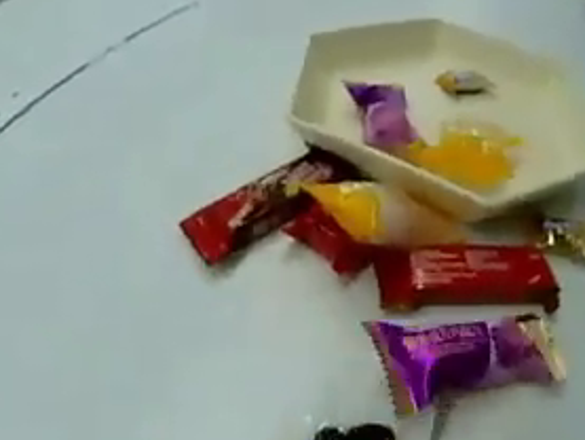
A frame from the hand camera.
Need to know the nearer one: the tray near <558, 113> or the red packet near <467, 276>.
the red packet
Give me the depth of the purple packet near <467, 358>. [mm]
~160 mm
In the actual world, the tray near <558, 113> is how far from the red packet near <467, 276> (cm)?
~18.1 cm
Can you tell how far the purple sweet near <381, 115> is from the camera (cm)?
~24.7 cm
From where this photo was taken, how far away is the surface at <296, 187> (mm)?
~229 mm
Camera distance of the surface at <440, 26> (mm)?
~337 mm
